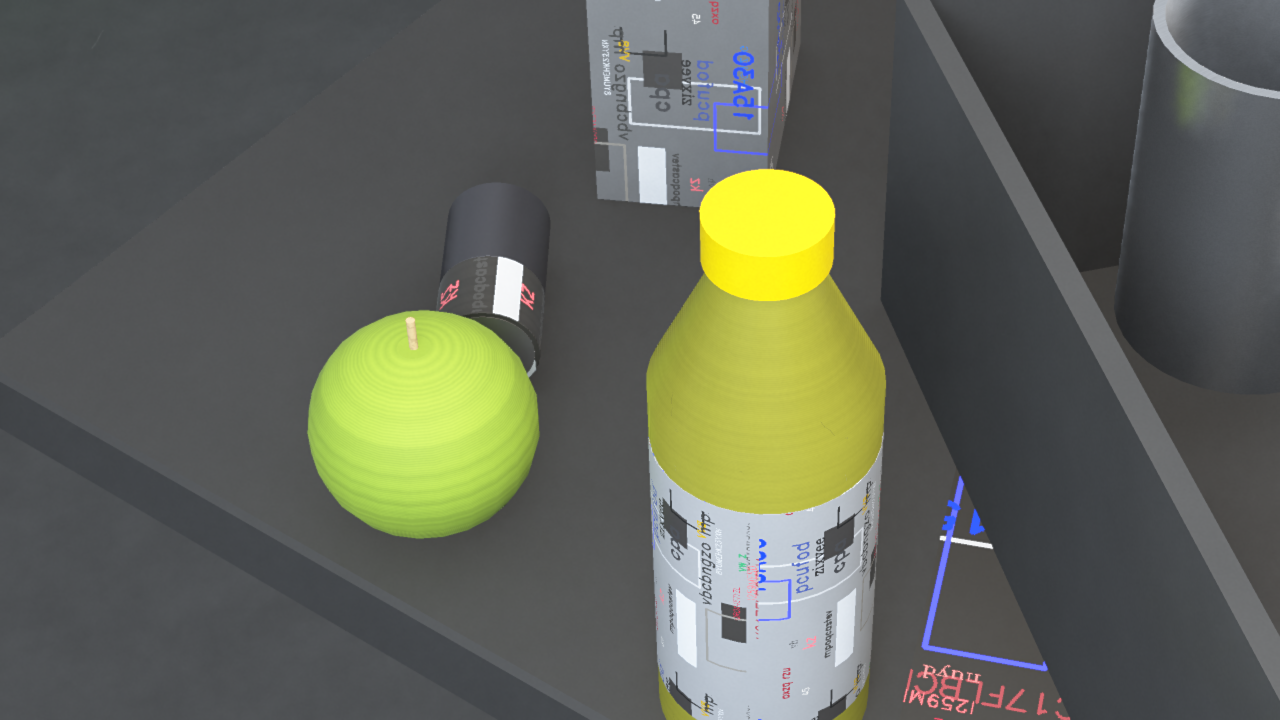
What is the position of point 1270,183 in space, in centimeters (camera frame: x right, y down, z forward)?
(15.5, -4.3, 58.6)

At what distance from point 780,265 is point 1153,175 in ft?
0.453

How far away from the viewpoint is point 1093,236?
0.748m

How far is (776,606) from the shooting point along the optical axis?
579 mm

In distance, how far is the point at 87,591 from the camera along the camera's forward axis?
1.747 metres

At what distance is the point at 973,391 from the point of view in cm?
67.0

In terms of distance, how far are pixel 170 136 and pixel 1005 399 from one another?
159.2 cm

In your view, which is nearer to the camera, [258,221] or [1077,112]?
[1077,112]

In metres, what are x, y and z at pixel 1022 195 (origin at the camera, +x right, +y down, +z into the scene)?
(0.097, -0.042, 0.605)

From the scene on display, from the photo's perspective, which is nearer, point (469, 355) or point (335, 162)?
point (469, 355)

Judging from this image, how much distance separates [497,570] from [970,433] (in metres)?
0.141

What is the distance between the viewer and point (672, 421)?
55.2 centimetres

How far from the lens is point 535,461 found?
0.710 metres

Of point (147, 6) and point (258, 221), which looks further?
point (147, 6)

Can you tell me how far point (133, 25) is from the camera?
2255 millimetres

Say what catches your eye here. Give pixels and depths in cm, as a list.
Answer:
- bottle (765, 468): 54.5 cm

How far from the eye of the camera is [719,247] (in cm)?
52.2

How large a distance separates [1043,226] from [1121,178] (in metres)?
0.147
